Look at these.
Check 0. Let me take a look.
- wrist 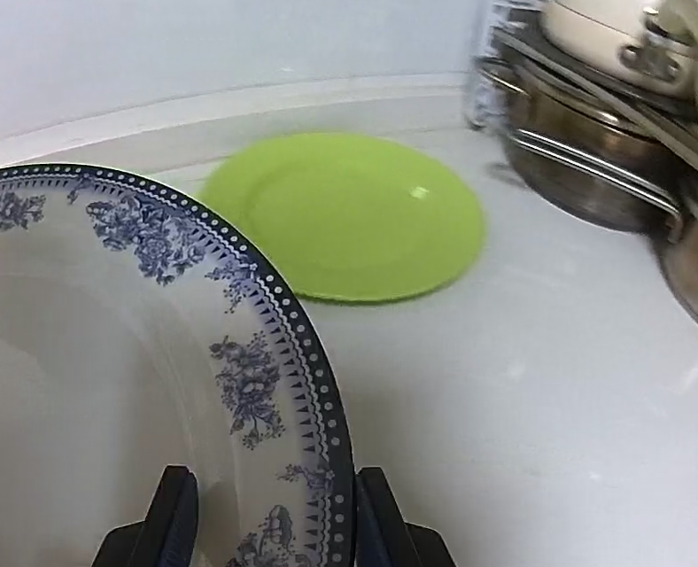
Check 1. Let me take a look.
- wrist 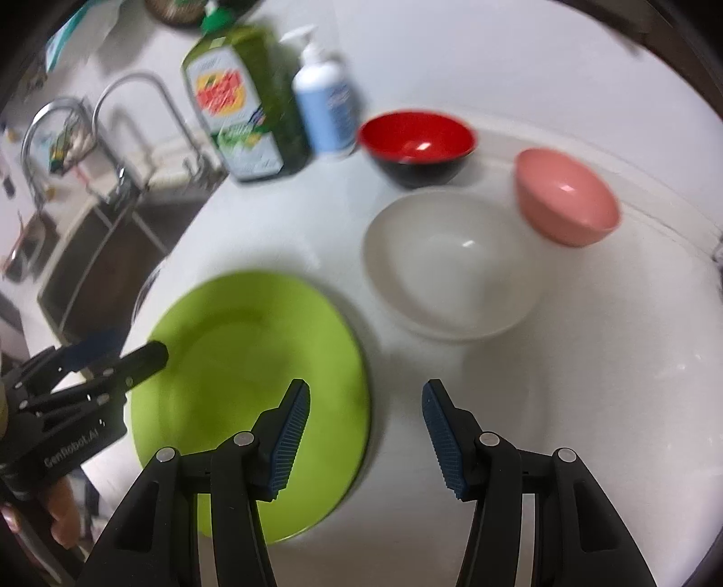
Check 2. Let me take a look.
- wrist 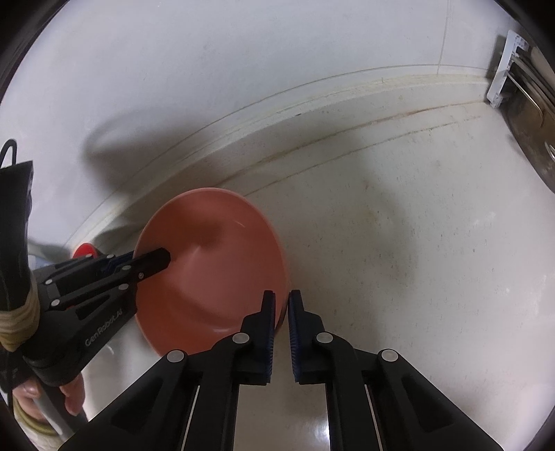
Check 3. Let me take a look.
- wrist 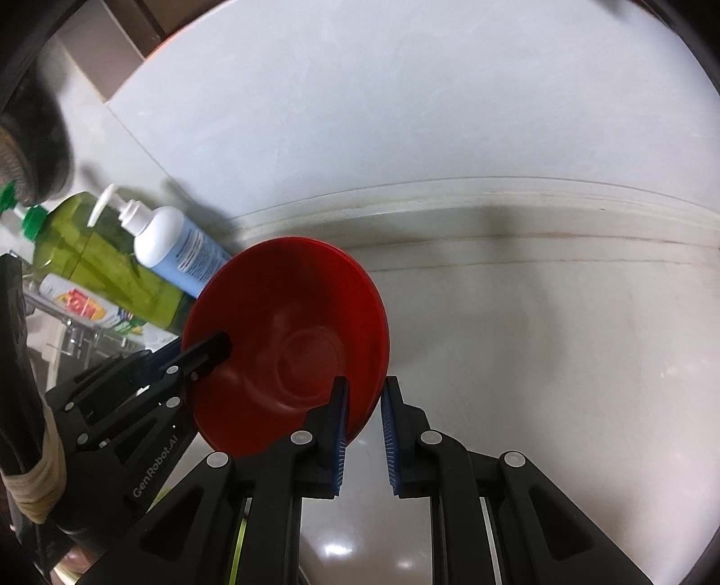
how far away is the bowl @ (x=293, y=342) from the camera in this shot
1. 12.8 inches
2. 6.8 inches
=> 2
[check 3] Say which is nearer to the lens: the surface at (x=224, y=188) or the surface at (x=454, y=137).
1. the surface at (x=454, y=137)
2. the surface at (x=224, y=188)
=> 1
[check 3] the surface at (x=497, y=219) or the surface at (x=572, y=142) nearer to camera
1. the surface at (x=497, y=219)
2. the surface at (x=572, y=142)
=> 2
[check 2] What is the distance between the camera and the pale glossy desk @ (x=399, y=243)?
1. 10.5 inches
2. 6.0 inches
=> 2
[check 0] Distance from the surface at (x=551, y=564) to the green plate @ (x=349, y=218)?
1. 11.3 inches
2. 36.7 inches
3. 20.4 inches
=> 1
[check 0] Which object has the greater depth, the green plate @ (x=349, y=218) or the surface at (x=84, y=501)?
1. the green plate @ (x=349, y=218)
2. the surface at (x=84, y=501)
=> 1
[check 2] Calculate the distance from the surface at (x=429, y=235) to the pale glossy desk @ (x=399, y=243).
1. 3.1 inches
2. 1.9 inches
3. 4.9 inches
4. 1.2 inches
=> 4
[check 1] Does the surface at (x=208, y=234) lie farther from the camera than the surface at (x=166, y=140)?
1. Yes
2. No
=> 2
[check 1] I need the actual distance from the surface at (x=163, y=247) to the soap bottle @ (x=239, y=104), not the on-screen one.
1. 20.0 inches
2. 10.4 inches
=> 1
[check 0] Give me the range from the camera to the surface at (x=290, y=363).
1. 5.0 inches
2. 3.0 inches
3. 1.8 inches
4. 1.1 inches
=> 1
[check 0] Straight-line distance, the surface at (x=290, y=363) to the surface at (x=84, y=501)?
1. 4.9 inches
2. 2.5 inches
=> 2
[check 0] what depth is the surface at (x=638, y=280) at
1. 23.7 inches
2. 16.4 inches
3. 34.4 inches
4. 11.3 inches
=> 2
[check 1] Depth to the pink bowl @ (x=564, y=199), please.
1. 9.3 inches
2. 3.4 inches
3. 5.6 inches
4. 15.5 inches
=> 1
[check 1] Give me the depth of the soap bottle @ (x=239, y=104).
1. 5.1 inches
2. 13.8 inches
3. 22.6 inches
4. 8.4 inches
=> 4
